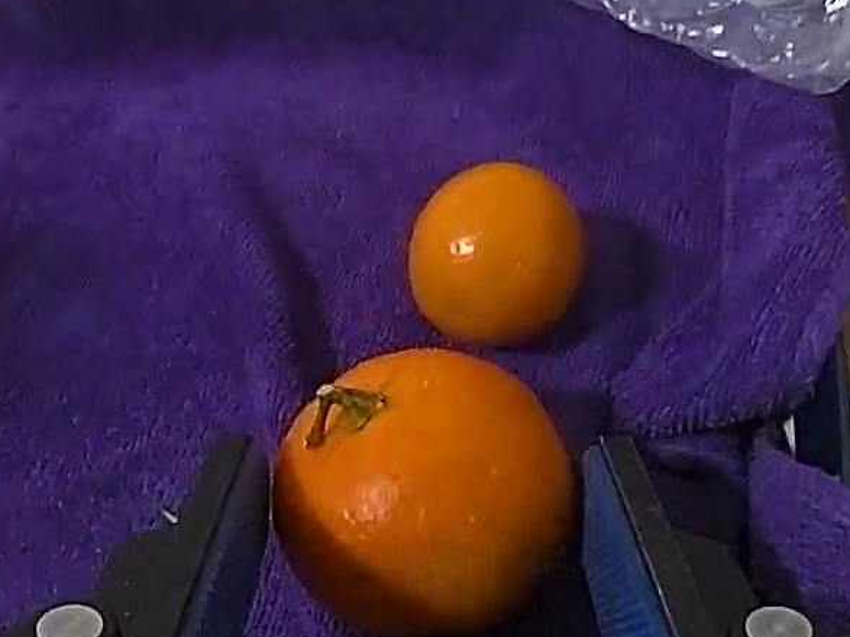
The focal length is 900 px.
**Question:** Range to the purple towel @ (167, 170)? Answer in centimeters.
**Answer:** Estimated at 21.7 centimeters.

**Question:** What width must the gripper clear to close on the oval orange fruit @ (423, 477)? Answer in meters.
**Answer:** About 0.038 meters across.

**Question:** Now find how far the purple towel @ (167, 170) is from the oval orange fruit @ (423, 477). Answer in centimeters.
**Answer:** That's roughly 13.8 centimeters.

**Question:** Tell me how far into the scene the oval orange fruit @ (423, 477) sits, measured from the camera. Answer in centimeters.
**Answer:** About 10.2 centimeters from the camera.

